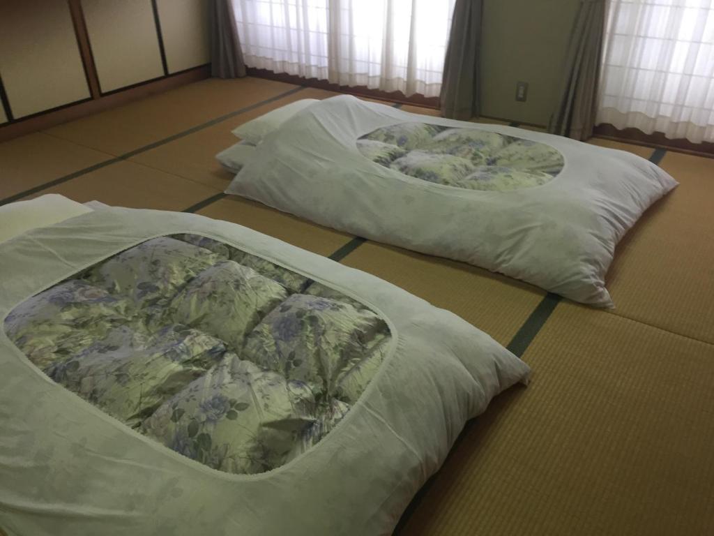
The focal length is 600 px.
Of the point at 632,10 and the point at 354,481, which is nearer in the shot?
the point at 354,481

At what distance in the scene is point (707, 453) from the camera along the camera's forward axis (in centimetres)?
167

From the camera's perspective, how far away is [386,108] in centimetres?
338

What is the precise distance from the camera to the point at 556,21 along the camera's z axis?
3.64 meters

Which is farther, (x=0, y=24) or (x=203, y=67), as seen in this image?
(x=203, y=67)

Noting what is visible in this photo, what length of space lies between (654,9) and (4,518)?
12.2 feet

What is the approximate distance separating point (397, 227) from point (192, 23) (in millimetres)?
3311

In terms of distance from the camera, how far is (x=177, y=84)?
15.9ft

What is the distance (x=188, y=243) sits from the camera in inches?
84.4

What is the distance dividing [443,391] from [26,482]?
3.32 ft

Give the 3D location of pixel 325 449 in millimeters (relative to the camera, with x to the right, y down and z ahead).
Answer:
(-70, 410, 1367)

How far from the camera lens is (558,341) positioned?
6.77ft

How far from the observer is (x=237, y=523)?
4.02 ft

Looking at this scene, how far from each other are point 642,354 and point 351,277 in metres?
1.00

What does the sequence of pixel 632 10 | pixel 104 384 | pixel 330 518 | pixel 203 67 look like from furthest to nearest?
pixel 203 67
pixel 632 10
pixel 104 384
pixel 330 518

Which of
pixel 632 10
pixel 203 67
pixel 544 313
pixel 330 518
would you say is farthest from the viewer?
pixel 203 67

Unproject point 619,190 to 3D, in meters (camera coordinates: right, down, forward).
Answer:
(1.13, -0.33, 2.60)

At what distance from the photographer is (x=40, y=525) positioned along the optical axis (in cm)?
131

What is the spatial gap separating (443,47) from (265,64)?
1607 mm

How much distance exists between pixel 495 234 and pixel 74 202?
1.81m

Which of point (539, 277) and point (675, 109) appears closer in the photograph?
point (539, 277)

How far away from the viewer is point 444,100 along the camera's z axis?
4.00 meters

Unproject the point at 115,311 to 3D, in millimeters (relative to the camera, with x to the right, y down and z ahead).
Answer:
(-730, 132, 1821)
